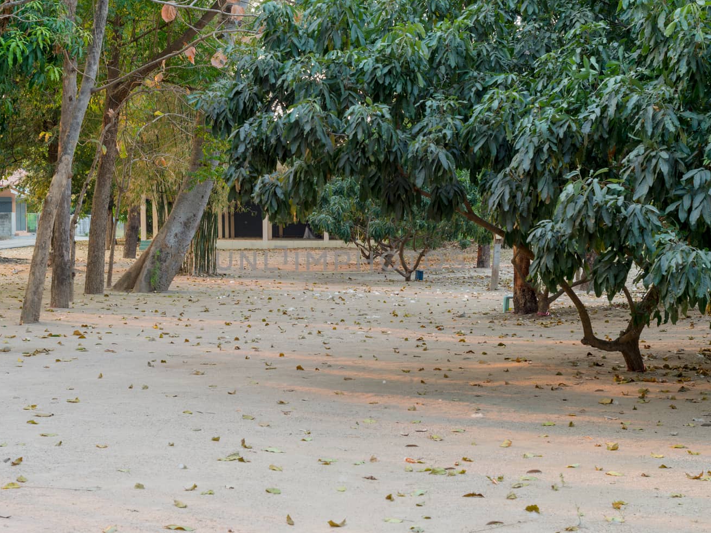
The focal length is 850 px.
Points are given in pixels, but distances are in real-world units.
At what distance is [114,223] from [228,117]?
13.8 meters

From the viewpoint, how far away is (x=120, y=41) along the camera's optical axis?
18.1 metres

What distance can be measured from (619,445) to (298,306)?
11.9m

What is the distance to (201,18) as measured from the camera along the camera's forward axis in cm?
1728

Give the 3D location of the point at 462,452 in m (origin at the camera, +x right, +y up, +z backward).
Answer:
(0.77, -1.34, -6.14)

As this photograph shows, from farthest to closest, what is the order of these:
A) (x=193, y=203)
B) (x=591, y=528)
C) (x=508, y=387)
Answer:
(x=193, y=203)
(x=508, y=387)
(x=591, y=528)

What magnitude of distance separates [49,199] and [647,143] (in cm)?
963

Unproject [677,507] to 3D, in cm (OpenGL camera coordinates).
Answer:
(180, -135, -478)

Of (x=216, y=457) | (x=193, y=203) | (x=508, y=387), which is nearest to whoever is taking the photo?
(x=216, y=457)

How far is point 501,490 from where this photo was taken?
16.8ft

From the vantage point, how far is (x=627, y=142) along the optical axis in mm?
6904

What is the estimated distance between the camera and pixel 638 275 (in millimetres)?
6436

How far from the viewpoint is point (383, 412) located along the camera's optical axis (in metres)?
7.54

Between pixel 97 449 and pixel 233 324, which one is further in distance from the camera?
pixel 233 324

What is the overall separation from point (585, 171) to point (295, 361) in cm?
451

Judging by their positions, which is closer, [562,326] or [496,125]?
[496,125]

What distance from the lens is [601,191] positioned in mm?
6043

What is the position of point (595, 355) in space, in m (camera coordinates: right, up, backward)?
(3.12, -1.16, -11.08)

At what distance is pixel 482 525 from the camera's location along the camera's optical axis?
445cm

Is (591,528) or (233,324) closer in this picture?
(591,528)

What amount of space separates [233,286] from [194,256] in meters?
3.68

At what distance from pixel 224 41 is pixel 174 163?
25.3 feet

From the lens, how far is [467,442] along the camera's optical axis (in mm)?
6442
